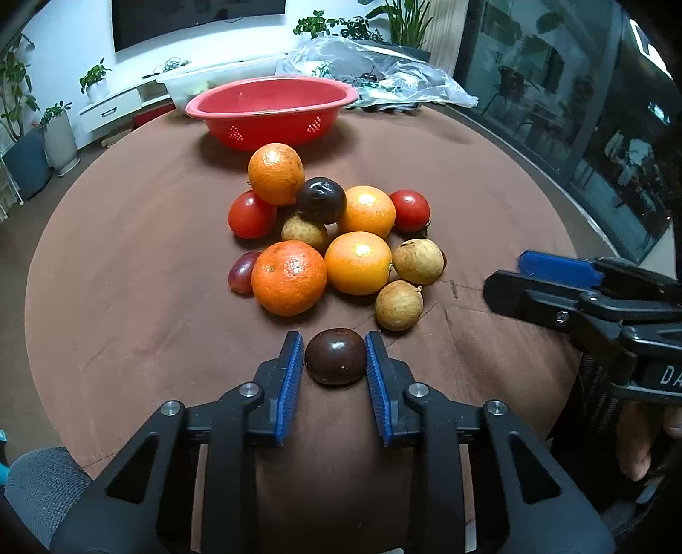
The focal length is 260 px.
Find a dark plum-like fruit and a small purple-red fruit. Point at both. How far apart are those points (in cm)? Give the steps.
Dark plum-like fruit: pixel (321, 200), depth: about 13.7 cm
Small purple-red fruit: pixel (242, 272), depth: about 14.0 cm
Gap in the image plane: about 5.8 cm
Depth gap = 14.0 - 13.7 = 0.3 cm
Distance = sqrt(gap in the image plane^2 + depth gap^2) = sqrt(5.8^2 + 0.3^2) = 5.8 cm
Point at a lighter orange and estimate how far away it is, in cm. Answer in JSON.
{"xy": [358, 263], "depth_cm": 12.9}
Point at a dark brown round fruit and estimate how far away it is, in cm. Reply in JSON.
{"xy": [336, 356], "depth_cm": 10.7}
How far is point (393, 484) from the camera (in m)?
0.088
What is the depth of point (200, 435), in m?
0.062
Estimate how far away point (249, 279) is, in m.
0.140
